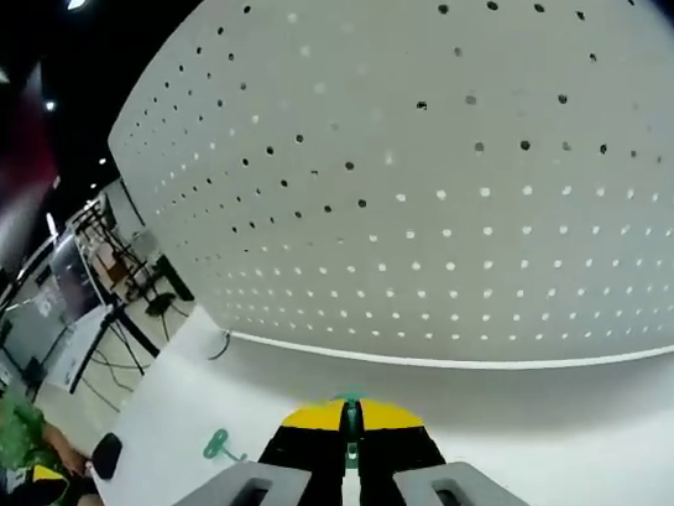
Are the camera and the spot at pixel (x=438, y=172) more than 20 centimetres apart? no
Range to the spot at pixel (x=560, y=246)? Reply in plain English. The picture puts the spot at pixel (x=560, y=246) at a depth of 11.9 centimetres.
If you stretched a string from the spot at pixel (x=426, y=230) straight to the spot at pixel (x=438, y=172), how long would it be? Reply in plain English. The real-world distance between the spot at pixel (x=426, y=230) and the spot at pixel (x=438, y=172) is approximately 4.0 centimetres.
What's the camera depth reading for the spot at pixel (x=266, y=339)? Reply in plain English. The spot at pixel (x=266, y=339) lies at roughly 35.8 centimetres from the camera.
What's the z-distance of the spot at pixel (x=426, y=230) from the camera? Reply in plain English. From where the picture was taken, the spot at pixel (x=426, y=230) is about 15.7 centimetres away.
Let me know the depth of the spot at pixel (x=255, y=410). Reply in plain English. The picture puts the spot at pixel (x=255, y=410) at a depth of 25.8 centimetres.
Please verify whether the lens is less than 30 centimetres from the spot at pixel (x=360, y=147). yes
